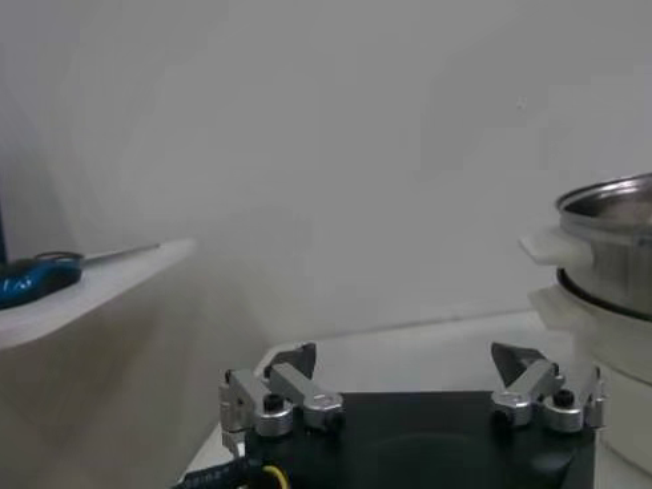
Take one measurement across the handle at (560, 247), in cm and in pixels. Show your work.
Physical size ≈ 5.7 cm
Edges: (523, 247), (591, 247)
Size in pixels = 591 - 523 = 68 px
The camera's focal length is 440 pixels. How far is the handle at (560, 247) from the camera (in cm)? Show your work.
Distance from the camera = focal length × physical size / size in pixels = 440 × 5.7 / 68 = 36.9 cm
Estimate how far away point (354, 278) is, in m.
0.731
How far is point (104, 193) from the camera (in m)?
0.720
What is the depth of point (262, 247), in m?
0.727
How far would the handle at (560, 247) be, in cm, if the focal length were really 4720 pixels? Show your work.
Distance from the camera = focal length × physical size / size in pixels = 4720 × 5.7 / 68 = 395.6 cm
